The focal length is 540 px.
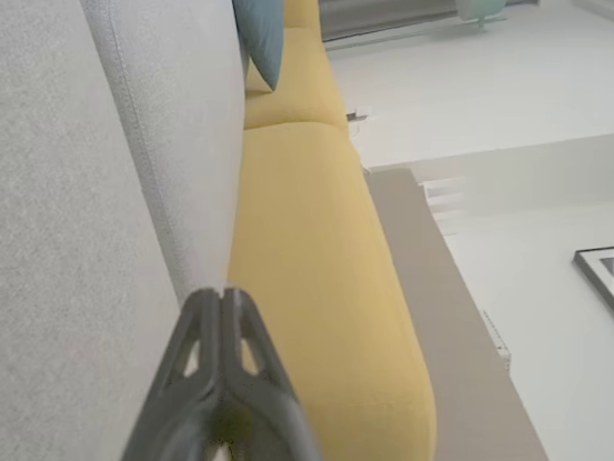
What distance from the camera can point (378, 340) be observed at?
90.5 centimetres

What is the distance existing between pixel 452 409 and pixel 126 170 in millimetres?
961

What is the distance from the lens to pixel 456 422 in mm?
1125

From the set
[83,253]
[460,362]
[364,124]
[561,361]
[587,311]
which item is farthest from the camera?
[364,124]

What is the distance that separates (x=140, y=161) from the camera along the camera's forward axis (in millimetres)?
620

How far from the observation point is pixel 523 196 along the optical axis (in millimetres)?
2214

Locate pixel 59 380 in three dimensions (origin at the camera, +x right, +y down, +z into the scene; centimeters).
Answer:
(-11.7, 7.2, 24.1)

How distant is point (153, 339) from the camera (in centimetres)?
38.6

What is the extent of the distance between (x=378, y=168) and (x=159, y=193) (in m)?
1.535

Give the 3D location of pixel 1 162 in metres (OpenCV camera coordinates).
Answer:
(-0.132, -0.030, 0.220)

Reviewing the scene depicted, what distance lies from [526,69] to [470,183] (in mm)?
971

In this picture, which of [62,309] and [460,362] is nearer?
[62,309]

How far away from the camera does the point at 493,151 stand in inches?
83.12

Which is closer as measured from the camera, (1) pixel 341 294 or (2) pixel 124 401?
(2) pixel 124 401

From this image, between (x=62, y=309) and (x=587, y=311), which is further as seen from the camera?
(x=587, y=311)

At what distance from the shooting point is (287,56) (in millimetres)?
2332

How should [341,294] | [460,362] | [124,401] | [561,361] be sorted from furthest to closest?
[561,361] > [460,362] > [341,294] > [124,401]

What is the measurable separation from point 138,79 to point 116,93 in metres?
0.031

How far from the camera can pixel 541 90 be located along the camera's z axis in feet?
8.305

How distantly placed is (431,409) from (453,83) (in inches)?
84.87

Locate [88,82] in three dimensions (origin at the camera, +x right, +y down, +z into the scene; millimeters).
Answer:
(-145, -99, 349)

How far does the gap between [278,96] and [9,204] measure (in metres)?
1.730

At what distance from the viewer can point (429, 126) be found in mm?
2357
